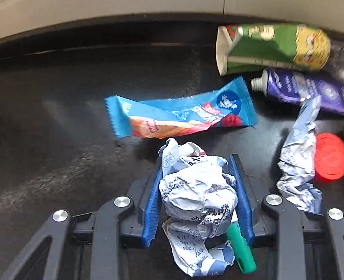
(1) Tell me the distance between the crumpled paper wad at 198,195 and the red lid at 331,157.
Solution: around 0.151 meters
(2) Please compare the black counter at 41,144 and the crumpled paper wad at 198,195 and say which is nearer to the camera.
Solution: the crumpled paper wad
(3) How far is the spot at pixel 83,28 from where the picture was taken?
Solution: around 0.240 meters
(4) Camera distance of the green marker at 240,246?
Solution: around 0.140 meters
(5) Looking at this photo, what's the depth of the spot at pixel 75,70?
Solution: around 0.252 meters
